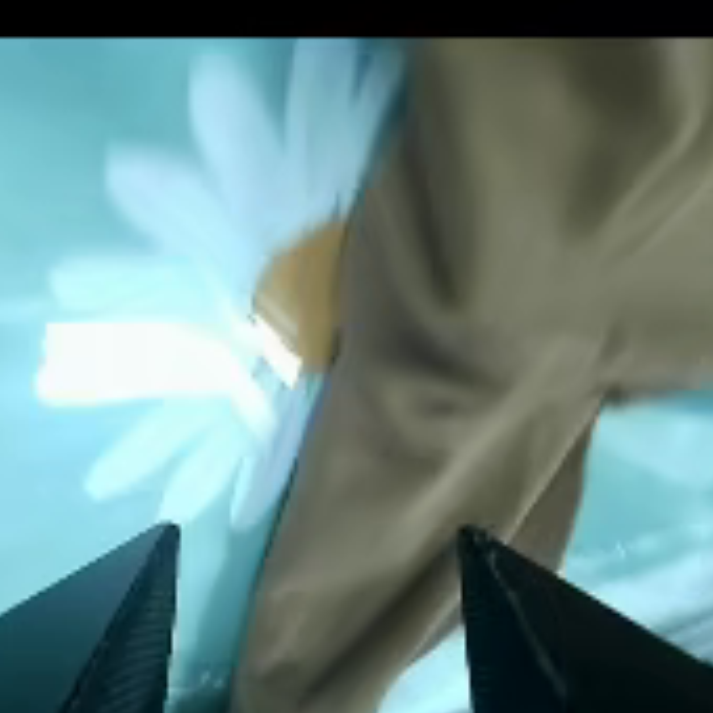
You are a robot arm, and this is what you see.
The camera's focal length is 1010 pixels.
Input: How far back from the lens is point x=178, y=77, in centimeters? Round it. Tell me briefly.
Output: The estimated depth of point x=178, y=77 from the camera is 17 centimeters.
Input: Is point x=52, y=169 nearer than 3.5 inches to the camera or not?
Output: no
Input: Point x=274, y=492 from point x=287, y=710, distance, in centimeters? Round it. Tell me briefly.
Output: The vector from point x=274, y=492 to point x=287, y=710 has a length of 9 centimeters.
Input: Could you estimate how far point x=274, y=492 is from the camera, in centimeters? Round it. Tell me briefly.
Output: Relative to the camera, point x=274, y=492 sits at a depth of 24 centimeters.
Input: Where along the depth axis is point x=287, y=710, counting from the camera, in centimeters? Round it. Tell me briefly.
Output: The camera is separated from point x=287, y=710 by 29 centimeters.
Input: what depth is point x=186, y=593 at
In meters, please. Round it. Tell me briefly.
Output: The distance from the camera to point x=186, y=593 is 0.24 meters.
